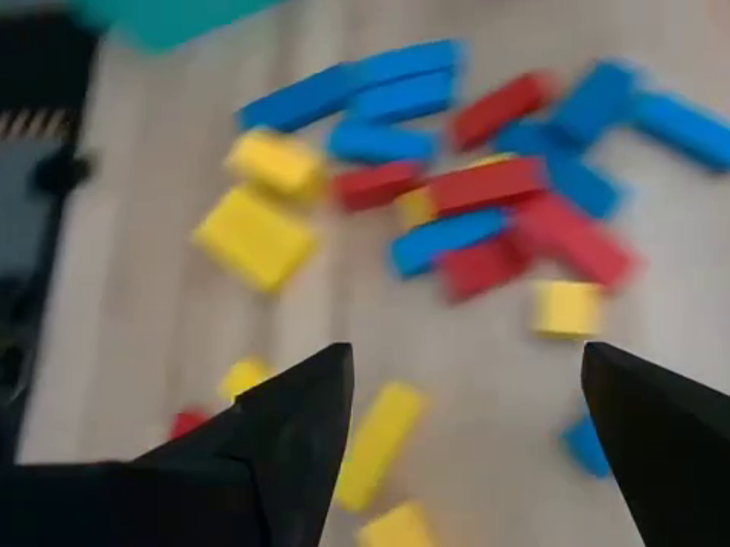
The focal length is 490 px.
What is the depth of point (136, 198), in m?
0.379
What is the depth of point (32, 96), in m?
0.422
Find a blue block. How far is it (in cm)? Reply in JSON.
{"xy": [674, 120], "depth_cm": 31.8}
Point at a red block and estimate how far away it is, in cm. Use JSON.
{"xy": [525, 93], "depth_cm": 33.7}
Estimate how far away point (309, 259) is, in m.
0.343
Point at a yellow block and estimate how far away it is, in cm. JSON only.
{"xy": [384, 430], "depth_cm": 29.1}
